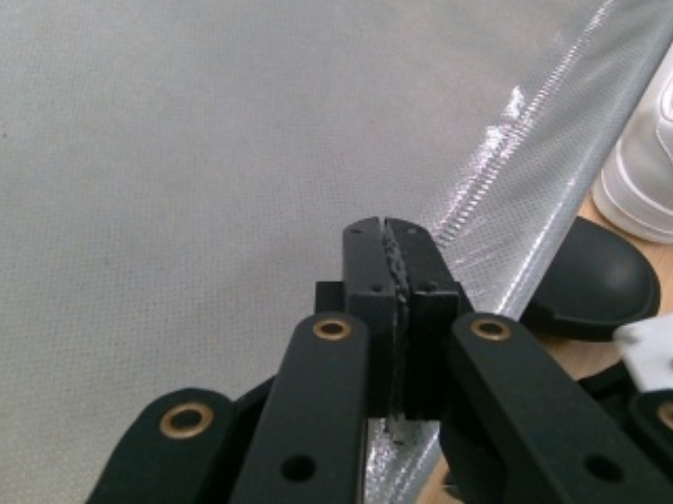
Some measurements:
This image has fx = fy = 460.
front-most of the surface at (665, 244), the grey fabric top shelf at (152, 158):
the grey fabric top shelf at (152, 158)
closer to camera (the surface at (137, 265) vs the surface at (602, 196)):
the surface at (137, 265)
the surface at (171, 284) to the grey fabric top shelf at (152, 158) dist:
0.05m
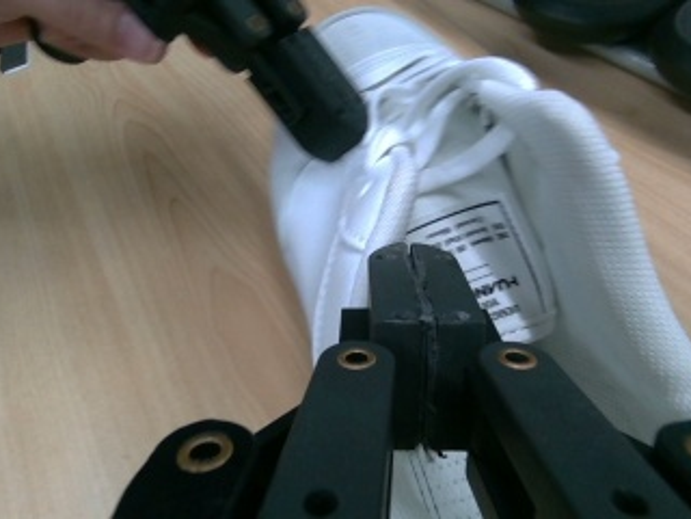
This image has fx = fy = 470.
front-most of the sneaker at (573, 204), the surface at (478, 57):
the sneaker at (573, 204)
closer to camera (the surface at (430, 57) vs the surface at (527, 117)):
the surface at (527, 117)
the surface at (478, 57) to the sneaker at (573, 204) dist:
0.21m
